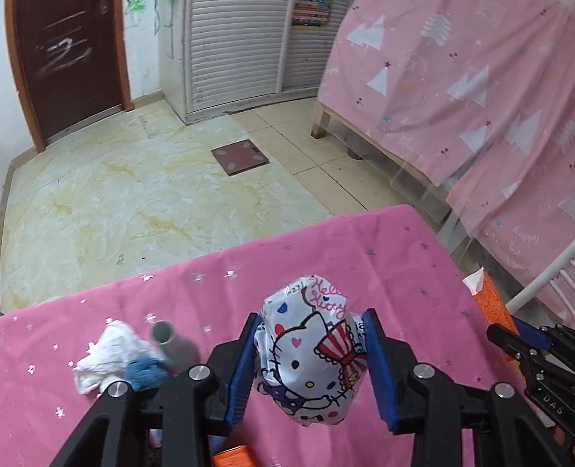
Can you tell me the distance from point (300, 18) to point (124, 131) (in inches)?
57.42

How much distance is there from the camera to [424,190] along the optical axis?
1.28m

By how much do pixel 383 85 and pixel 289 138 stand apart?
2.320ft

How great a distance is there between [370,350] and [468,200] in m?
1.25

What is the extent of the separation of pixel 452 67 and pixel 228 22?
1266 mm

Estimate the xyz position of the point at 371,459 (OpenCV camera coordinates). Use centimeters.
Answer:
(6.3, 17.9, 16.2)

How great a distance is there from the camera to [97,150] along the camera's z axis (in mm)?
1508

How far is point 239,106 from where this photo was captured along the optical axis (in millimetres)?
1857

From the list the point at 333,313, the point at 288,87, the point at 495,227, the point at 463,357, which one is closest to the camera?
the point at 333,313

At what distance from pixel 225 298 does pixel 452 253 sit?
1283 mm

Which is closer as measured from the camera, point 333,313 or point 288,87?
point 333,313

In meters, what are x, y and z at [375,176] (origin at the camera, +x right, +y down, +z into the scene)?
(0.513, -0.341, 1.585)

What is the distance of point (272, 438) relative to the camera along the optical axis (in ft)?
0.56

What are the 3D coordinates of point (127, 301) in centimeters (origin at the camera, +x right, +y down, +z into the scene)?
(-14.9, 6.0, 22.4)

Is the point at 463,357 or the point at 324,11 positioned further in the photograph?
the point at 324,11

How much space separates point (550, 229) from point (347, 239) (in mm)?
1184

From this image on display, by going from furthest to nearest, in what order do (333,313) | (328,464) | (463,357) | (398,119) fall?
(398,119)
(463,357)
(328,464)
(333,313)

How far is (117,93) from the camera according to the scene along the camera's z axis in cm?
171.7

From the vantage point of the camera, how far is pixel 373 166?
1.48 m

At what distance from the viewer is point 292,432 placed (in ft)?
0.57

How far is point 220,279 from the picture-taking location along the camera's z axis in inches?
9.91

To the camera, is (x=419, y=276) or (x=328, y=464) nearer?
(x=328, y=464)

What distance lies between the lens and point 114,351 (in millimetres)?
176
